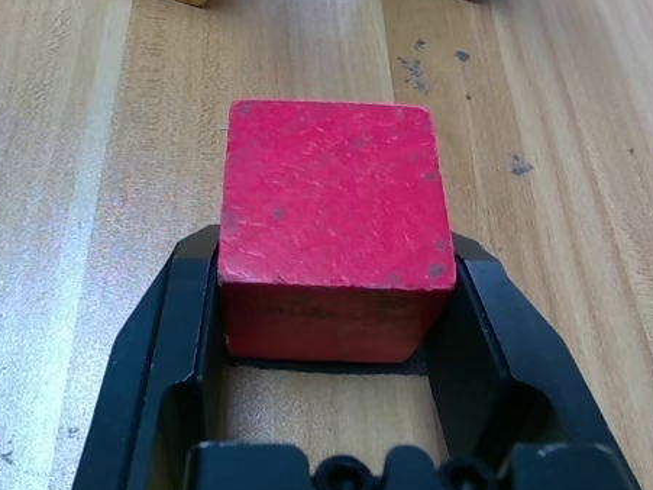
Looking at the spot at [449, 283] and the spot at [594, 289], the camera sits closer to the spot at [449, 283].
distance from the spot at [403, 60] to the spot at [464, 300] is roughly 10 centimetres
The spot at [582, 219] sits 16 centimetres from the camera.
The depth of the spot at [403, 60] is 18 centimetres.
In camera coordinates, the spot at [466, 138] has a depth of 17 centimetres.
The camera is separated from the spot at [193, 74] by 16 centimetres.
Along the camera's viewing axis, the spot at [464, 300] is 10 centimetres out.
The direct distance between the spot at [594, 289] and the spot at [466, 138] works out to 5 centimetres.
